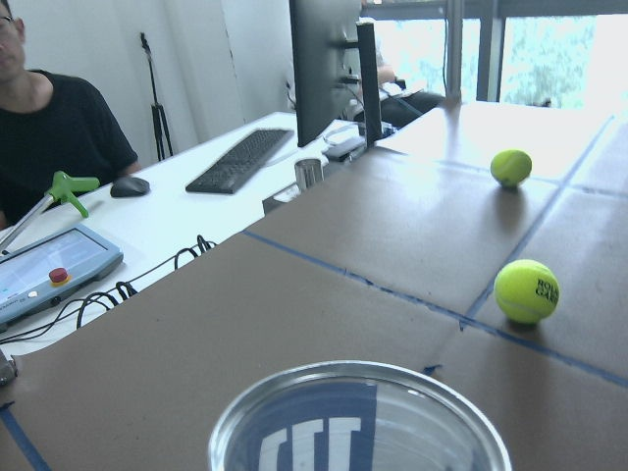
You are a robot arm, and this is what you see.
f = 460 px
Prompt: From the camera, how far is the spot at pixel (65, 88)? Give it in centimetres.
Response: 121.8 cm

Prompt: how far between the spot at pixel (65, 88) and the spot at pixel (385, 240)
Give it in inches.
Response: 40.0 in

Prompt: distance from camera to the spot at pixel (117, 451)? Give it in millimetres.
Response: 432 mm

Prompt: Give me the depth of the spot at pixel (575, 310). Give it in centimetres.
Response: 52.9 cm

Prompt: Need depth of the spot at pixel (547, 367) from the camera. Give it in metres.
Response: 0.463 m

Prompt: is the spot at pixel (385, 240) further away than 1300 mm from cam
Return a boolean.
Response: false

